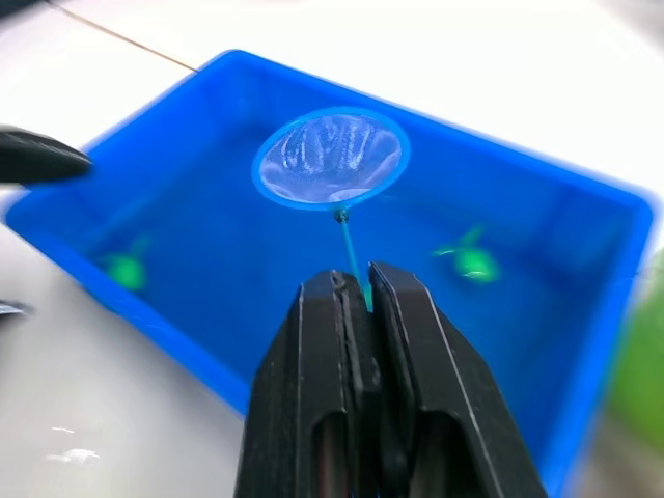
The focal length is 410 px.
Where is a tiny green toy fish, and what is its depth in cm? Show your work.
Location: (475, 265)
Edges: (458, 244), (481, 282)
Apparent size = sqrt((481 - 458)^2 + (282 - 244)^2) = 44 px
Real size ≈ 2.6 cm
Depth = focal length * real size / apparent size = 410 * 2.6 / 44 = 24.2 cm
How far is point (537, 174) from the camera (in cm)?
21.0
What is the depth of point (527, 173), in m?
0.214
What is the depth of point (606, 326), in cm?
15.7
